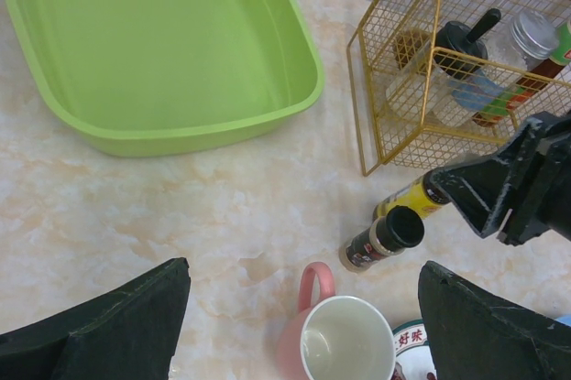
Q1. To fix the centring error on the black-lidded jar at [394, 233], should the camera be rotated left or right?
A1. right

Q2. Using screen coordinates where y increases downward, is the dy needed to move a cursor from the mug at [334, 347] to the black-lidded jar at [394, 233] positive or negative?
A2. negative

